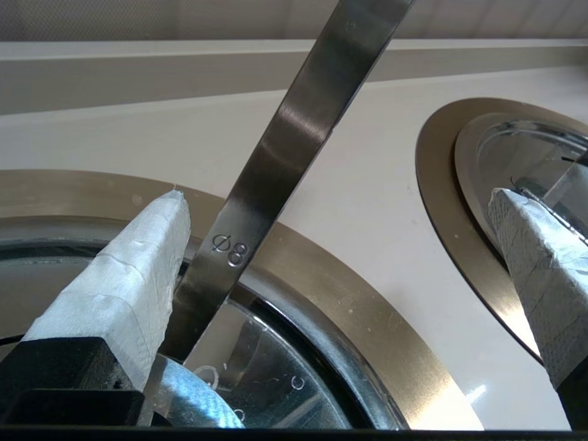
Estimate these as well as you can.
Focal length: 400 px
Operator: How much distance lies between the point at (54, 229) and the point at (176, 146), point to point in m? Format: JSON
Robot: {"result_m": 0.078}
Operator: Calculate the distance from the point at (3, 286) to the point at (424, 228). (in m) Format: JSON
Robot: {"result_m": 0.192}
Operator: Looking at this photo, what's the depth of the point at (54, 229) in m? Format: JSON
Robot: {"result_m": 0.155}
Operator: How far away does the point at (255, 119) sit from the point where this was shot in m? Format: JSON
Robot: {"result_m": 0.246}
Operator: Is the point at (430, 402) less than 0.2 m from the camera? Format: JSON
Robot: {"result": true}
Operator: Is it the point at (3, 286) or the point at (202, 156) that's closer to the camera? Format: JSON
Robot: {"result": "point at (3, 286)"}
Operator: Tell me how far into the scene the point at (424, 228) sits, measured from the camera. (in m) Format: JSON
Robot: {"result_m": 0.219}
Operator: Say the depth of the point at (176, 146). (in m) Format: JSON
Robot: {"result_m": 0.213}
